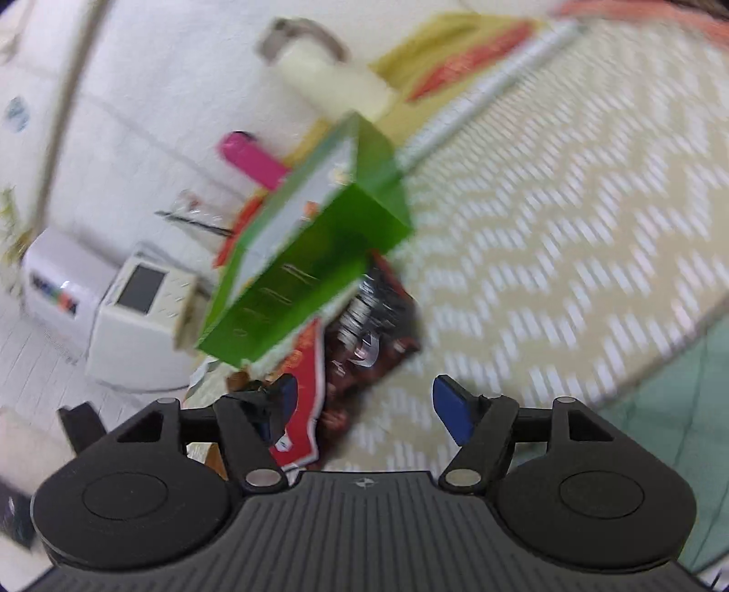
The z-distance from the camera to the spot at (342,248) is 27.5 centimeters.
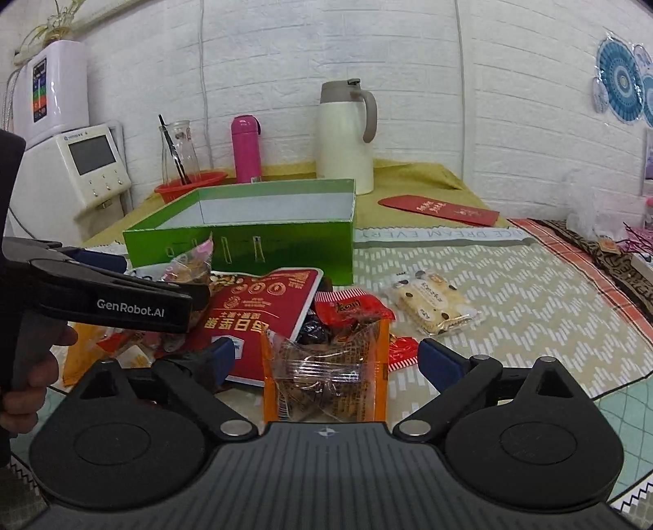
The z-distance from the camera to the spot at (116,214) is 75.5 centimeters.
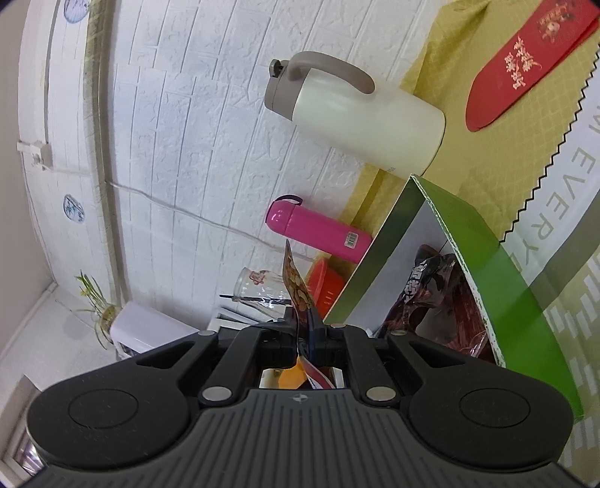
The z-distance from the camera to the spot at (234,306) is 81.4 centimeters.
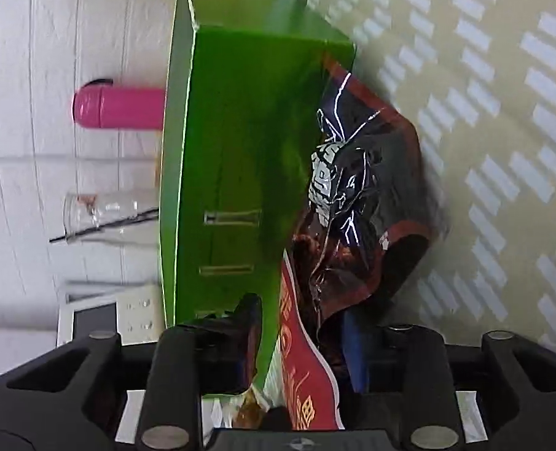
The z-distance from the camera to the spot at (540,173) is 9.5 centimeters.
